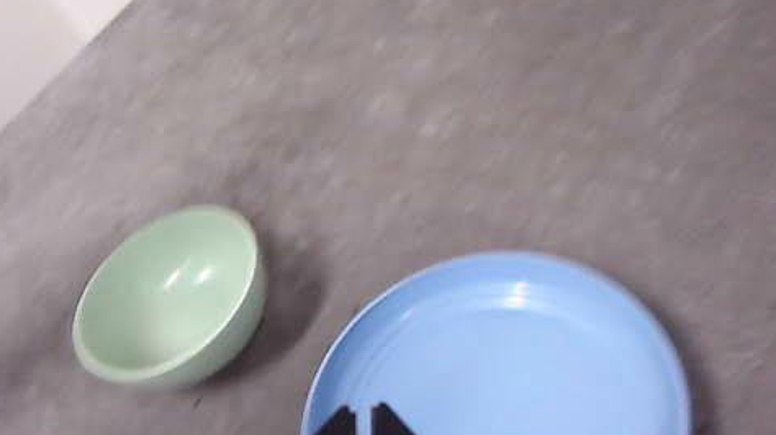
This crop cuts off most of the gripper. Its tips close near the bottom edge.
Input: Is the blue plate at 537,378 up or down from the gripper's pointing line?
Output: down
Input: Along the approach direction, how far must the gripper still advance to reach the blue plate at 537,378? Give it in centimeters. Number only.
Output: 25
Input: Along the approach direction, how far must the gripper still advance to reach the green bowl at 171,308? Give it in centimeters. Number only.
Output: 39
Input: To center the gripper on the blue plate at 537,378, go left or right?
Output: right
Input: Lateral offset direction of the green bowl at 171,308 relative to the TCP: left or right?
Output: left
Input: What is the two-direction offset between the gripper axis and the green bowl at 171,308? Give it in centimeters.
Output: 14 left / 16 down
